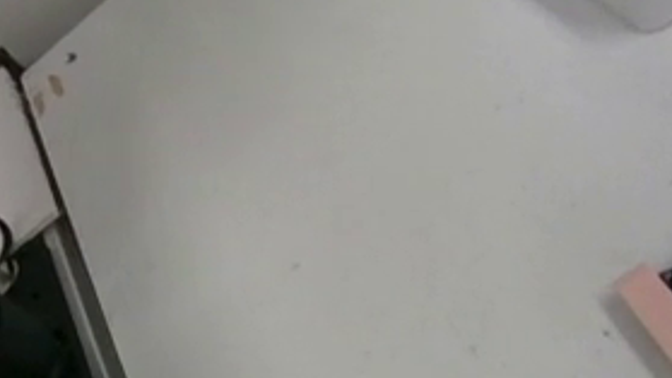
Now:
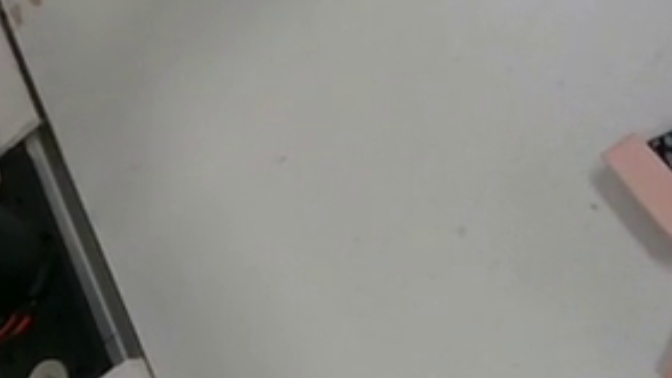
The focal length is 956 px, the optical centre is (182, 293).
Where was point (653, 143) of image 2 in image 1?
[665, 275]
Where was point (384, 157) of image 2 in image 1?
[396, 270]
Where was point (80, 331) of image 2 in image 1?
out of view
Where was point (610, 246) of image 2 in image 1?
[622, 376]
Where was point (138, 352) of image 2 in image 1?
out of view
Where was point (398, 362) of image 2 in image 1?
out of view
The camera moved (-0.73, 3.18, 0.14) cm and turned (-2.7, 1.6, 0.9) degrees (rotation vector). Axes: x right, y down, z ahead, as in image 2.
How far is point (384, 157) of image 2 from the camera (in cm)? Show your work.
In image 1: (396, 270)
Lens distortion: small
Corrected for the turn = (396, 270) rotated by (2.7, -1.6, -0.9) degrees = (368, 222)
Parallax in y = 222 - 157 = 65 px
Pixels from centre = 222 - 293 = -71 px
Depth = (focal length × move down - pixels from centre × move ahead) / parallax = (956 × 3.18 - (-71) × 0.14) / 65 = (3040.08 - (-9.94)) / 65 = 3050.02 / 65 = 46.9 cm
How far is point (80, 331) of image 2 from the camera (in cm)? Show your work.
In image 1: out of view, so can't triangulate
Estimated depth ≈ 53.5 cm
